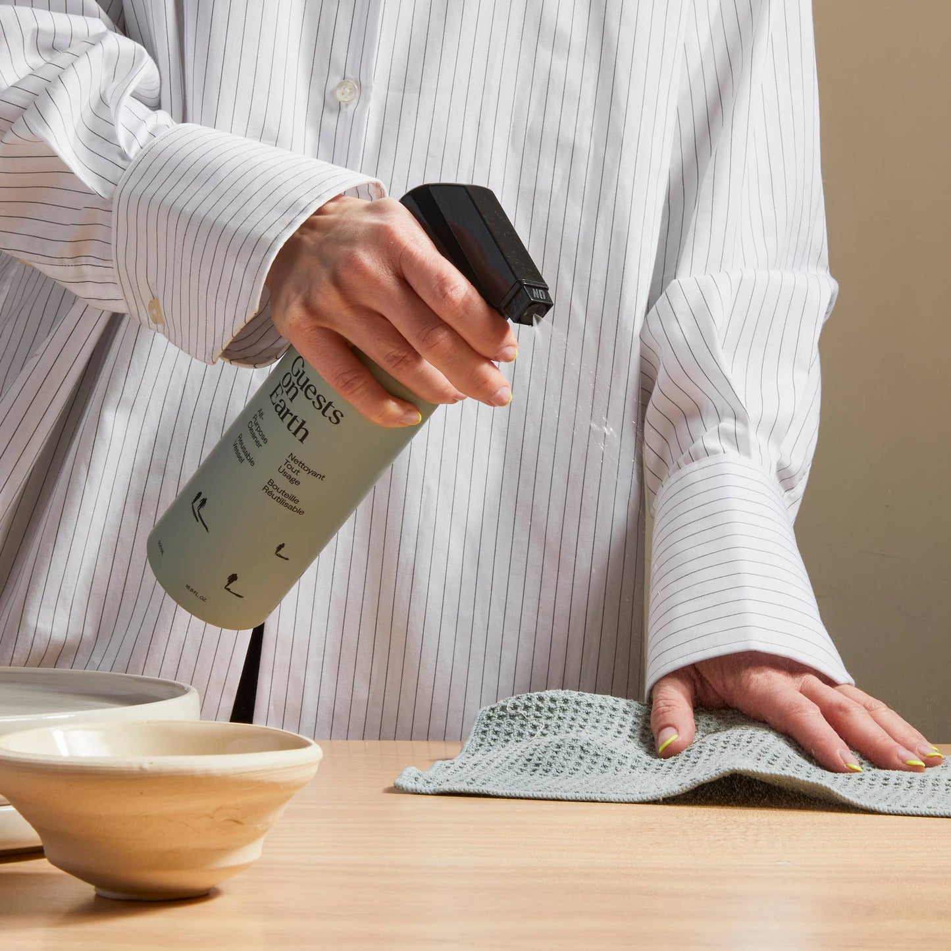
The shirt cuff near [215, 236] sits 33.4 in from the camera.
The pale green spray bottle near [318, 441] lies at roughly 30.9 in from the camera.
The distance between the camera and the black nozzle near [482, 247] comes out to 28.9 in.
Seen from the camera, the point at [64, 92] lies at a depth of 36.0 in.
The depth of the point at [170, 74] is 42.4 in.
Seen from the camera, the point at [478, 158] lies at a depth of 43.2 in.
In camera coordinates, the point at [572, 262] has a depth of 43.1 in.
